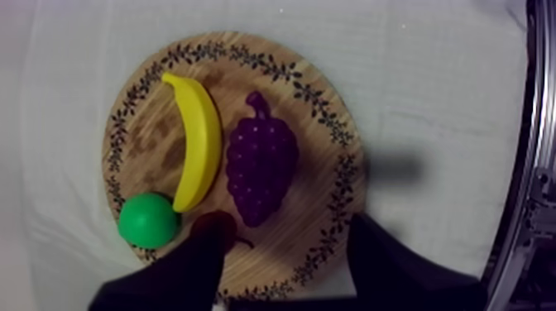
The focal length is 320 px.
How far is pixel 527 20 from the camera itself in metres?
0.257

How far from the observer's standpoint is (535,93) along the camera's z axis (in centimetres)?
26.7

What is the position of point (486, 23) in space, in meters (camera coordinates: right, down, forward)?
(0.227, -0.146, 0.270)

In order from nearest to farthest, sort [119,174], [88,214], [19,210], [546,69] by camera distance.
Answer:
[546,69] → [119,174] → [88,214] → [19,210]

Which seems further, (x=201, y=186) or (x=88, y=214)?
(x=88, y=214)

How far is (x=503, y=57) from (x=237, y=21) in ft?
0.975

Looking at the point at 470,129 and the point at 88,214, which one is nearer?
the point at 470,129

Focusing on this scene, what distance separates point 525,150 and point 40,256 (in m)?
0.773

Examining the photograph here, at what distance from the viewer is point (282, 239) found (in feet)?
1.142

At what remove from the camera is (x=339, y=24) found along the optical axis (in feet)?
1.004

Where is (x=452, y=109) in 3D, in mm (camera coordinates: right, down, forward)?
(180, -50, 293)

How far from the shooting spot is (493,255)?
30.3 centimetres

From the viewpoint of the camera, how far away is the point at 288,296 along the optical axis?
34.9cm

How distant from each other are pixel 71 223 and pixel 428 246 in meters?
0.506

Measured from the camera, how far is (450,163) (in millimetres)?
301

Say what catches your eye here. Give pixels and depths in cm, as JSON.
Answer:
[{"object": "green pear", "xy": [149, 220], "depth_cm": 32.5}, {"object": "banana", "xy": [198, 141], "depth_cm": 31.8}, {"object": "grapes", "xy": [260, 169], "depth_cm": 29.2}]

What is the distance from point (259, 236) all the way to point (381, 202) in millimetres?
141

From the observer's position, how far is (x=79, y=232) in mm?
422
